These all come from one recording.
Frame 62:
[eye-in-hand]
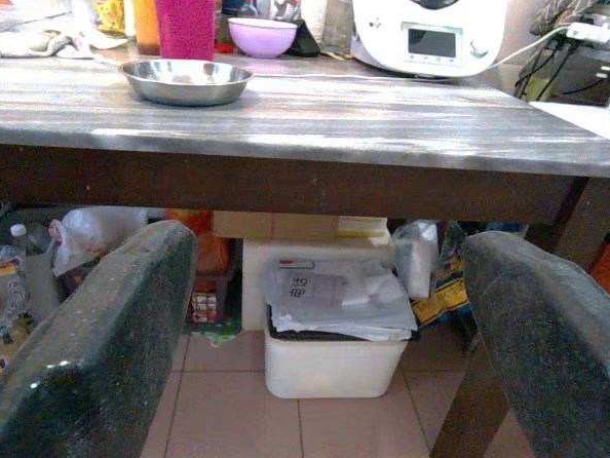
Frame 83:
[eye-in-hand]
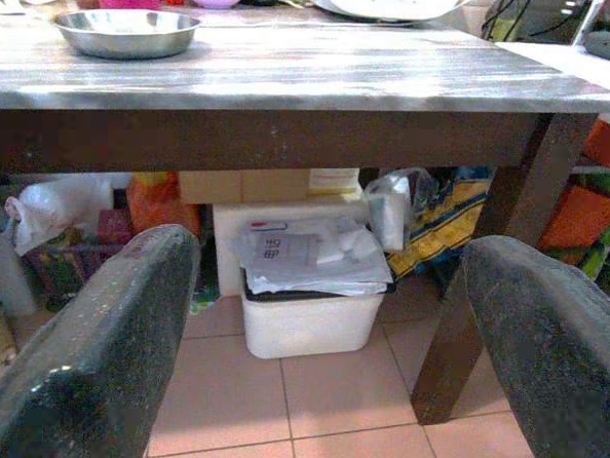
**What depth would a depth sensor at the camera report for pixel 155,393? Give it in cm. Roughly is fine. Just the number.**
8

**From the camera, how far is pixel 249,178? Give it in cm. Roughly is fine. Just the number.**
94

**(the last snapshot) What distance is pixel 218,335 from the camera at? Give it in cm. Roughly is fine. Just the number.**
101

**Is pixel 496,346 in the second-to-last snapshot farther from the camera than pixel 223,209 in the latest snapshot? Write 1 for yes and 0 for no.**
0

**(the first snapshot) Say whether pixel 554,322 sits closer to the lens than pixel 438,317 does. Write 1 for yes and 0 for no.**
1

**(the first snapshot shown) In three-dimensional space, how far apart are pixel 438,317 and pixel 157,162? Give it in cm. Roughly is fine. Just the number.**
79

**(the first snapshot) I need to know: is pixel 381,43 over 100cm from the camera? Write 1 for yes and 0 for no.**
0

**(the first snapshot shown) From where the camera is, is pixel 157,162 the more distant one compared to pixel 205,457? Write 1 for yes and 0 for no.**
0

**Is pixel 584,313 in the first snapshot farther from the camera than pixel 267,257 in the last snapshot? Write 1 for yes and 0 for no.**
0

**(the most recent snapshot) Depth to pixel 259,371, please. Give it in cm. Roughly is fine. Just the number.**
94

